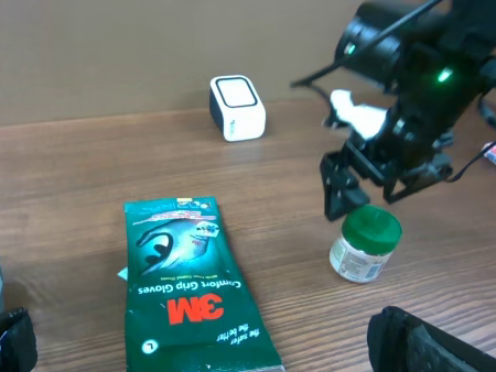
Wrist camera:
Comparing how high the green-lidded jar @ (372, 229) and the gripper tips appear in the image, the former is higher.
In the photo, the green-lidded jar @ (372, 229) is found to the right of the gripper.
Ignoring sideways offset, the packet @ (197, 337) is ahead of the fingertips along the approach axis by 6.9 inches.
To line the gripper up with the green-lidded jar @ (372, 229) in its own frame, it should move 7.6 inches to the right and 5.7 inches down.
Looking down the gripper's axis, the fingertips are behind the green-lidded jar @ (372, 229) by 11.5 inches.
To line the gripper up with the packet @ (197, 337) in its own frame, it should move 0.4 inches to the left and 7.6 inches down.
